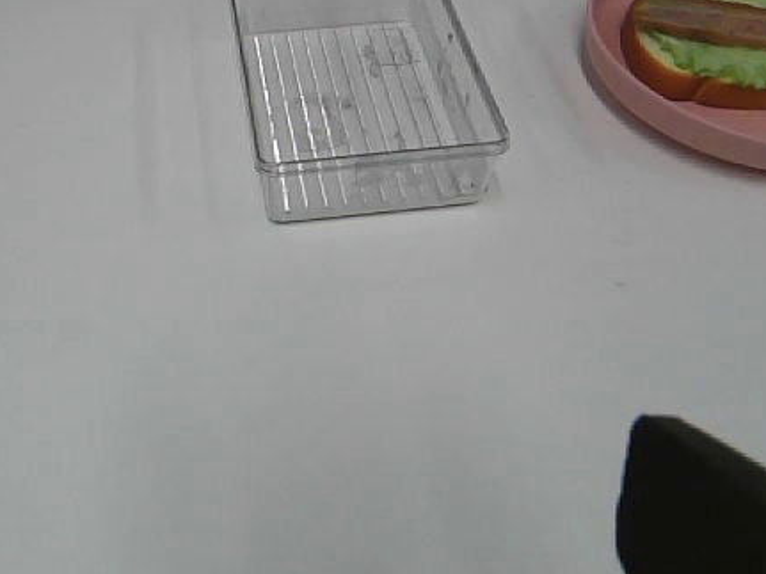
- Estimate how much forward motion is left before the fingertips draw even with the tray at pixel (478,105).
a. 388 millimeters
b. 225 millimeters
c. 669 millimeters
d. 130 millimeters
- a.
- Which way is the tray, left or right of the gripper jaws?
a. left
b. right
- b.
